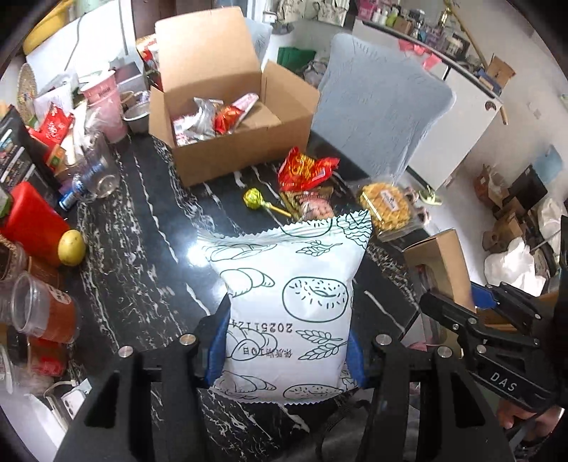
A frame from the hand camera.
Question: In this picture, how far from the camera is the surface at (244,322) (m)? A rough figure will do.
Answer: Somewhere near 0.08 meters.

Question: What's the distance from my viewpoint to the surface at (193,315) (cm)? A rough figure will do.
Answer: Approximately 24 centimeters.

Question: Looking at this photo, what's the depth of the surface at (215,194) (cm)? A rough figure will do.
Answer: I'd say 32 centimeters.

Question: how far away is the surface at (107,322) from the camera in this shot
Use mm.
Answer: Estimated at 214 millimeters.

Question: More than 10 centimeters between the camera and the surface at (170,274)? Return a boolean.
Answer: True

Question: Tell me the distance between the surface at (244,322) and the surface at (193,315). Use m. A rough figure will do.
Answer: ~0.19 meters

